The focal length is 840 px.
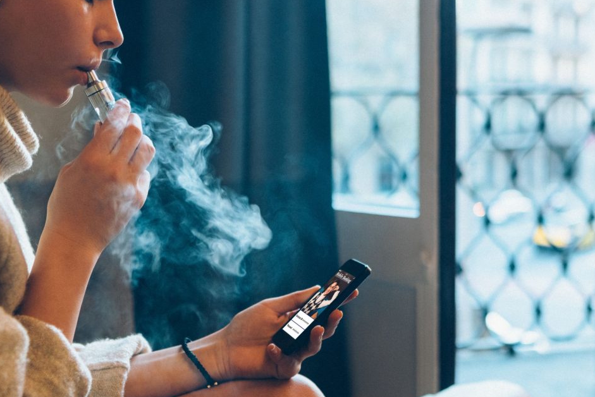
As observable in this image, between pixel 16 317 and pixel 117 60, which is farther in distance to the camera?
pixel 117 60

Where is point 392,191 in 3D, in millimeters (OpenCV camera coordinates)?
(359, -24, 3148)

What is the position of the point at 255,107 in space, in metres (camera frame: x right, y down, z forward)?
(-0.10, -0.23, 2.14)

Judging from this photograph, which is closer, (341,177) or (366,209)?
(366,209)

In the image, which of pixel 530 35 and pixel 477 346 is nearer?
pixel 477 346

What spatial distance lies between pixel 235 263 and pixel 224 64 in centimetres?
49

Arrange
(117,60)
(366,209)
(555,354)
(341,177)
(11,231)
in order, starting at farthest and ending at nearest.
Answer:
(555,354) > (341,177) > (366,209) > (117,60) > (11,231)

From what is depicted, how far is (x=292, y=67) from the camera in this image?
215 centimetres

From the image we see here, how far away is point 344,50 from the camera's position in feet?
7.96

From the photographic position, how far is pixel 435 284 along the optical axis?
2158mm

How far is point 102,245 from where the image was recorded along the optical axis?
0.96m

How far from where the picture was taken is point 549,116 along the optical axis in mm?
4118

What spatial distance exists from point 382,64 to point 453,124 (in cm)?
42

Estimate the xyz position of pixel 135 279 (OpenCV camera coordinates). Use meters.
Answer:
(-0.39, 0.20, 2.06)

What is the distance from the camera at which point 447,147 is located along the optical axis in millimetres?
2118

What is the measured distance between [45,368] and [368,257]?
1.57 meters

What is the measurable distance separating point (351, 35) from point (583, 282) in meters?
2.49

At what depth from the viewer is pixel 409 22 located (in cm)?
236

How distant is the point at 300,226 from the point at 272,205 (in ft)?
0.29

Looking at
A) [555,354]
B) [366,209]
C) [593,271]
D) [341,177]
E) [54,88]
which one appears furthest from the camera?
[593,271]

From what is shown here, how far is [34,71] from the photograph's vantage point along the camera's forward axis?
0.99m

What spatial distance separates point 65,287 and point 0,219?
0.41 ft

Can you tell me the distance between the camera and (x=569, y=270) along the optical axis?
4388 millimetres
